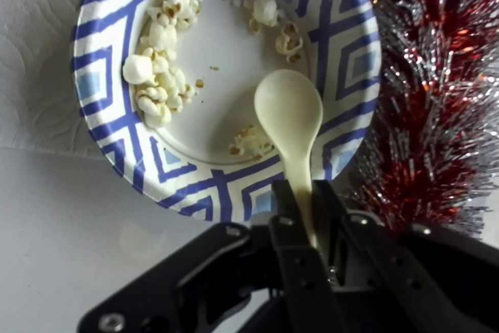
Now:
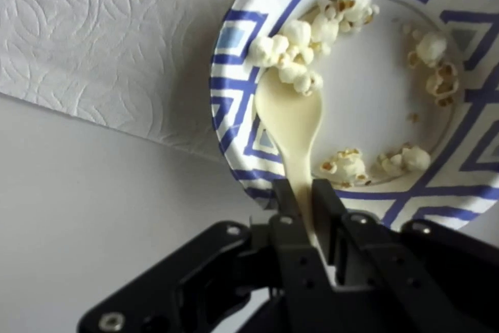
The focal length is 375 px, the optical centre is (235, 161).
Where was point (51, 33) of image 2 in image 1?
out of view
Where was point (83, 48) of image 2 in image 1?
out of view
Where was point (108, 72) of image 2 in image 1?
out of view
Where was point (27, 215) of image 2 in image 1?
out of view
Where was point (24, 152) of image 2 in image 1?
out of view
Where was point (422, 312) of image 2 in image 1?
on the gripper
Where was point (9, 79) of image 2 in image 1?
out of view
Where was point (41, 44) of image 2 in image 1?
out of view
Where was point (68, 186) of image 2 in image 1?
out of view
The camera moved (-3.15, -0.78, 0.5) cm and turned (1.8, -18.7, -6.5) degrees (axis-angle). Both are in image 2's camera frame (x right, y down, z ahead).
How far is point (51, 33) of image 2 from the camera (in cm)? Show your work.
In image 1: out of view, so can't triangulate
Depth by eye: about 22.0 cm
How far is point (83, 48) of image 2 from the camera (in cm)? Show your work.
In image 1: out of view, so can't triangulate
Depth by eye: about 21.9 cm
